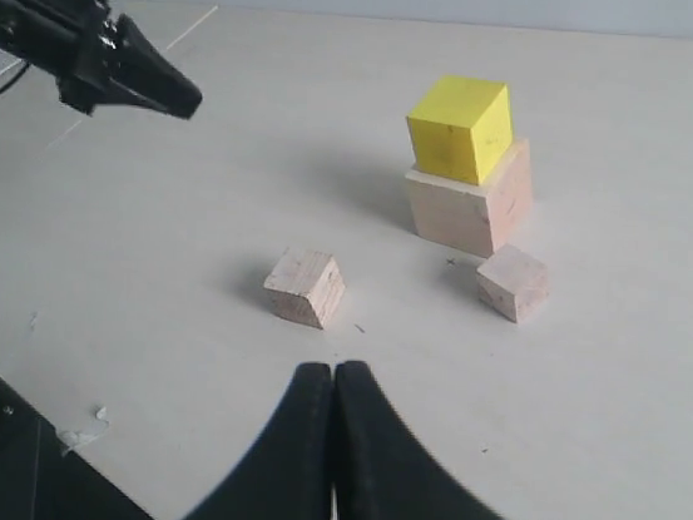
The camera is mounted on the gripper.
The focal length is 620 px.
Q1. Between the surface at (402, 150) and the surface at (379, 371), how far is it? [inches] A rough figure will do. Return JSON.
A1. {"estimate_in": 11}

Q2. Say how far the surface at (683, 266) is from the surface at (224, 380). [inches] A rough figure will do. Return JSON.
A2. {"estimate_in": 16}

Q3. From where the camera is, is the surface at (683, 266) the more distant one compared to the surface at (402, 150)? Return JSON.
A3. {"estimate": false}

Q4. Let me know the depth of the surface at (23, 355). [inches] A rough figure will do. Return JSON.
A4. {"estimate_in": 25}

Q5. what depth is the surface at (342, 149) at
[inches] A rough figure will do. Return JSON.
A5. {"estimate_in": 29}

Q6. Please tell me the depth of the surface at (379, 371) as seen from the camera. [inches] A rough figure will do. Return JSON.
A6. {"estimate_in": 20}

